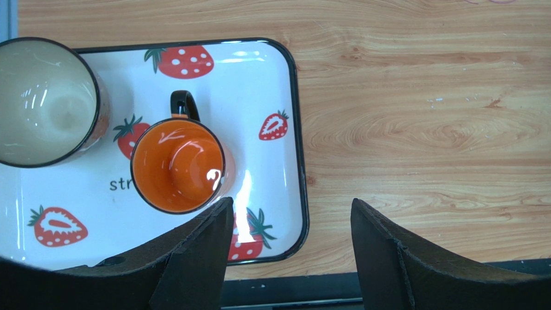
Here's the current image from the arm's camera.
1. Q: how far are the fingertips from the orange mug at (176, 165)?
24.7 cm.
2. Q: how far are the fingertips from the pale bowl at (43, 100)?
35.2 cm.
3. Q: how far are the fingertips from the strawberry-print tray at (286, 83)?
25.1 cm.
